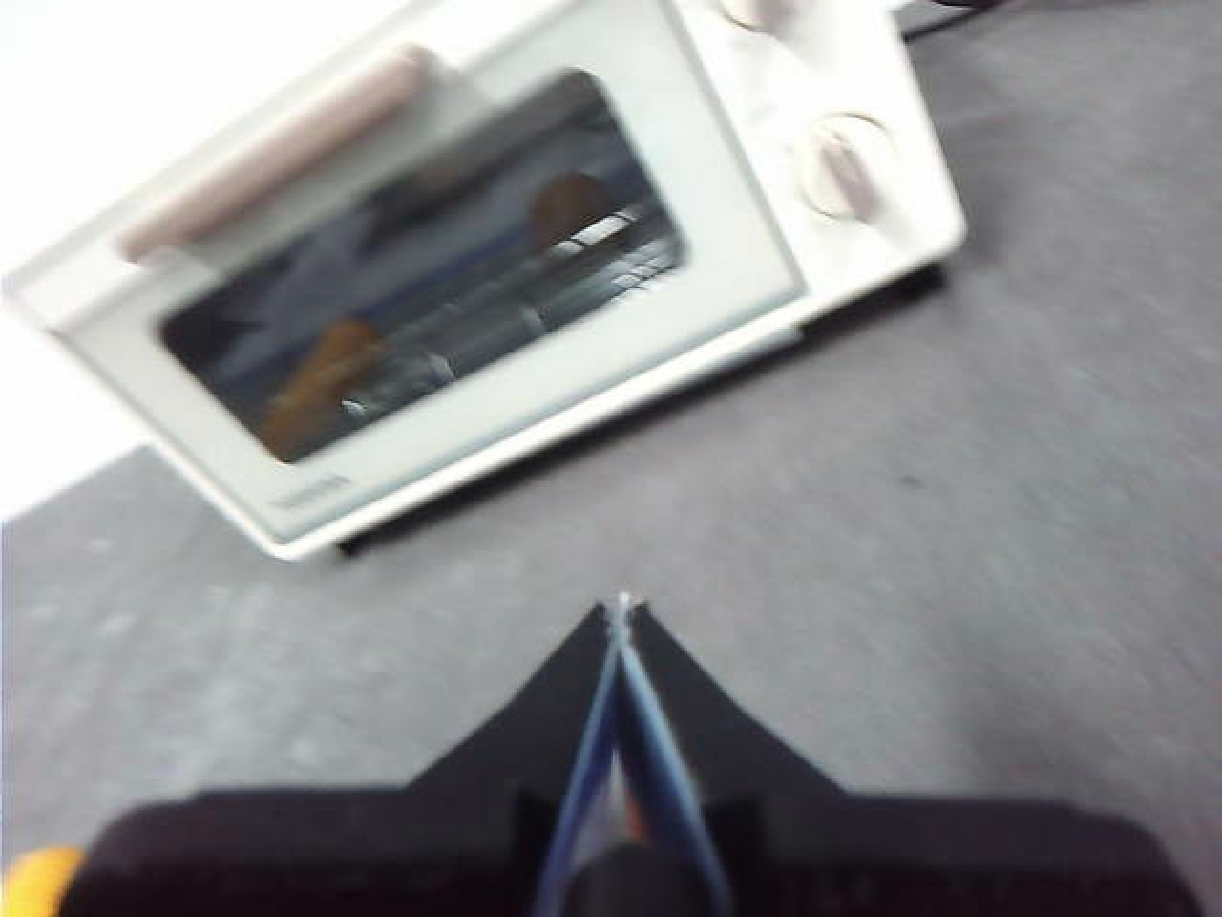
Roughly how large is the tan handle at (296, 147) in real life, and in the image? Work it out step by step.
Real size ≈ 12.9 cm
Edge pixels: (130, 258), (427, 60)
Apparent size = √((427 − 130)² + (258 − 60)²) = 357 px
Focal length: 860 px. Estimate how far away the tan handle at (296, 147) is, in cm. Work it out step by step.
Distance from the camera = focal length × real size / apparent size = 860 × 12.9 / 357 = 31.1 cm
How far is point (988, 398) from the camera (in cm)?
31.3
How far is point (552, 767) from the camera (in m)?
0.082
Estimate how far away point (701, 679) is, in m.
0.103
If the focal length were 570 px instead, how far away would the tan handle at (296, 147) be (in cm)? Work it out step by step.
Distance from the camera = focal length × real size / apparent size = 570 × 12.9 / 357 = 20.6 cm
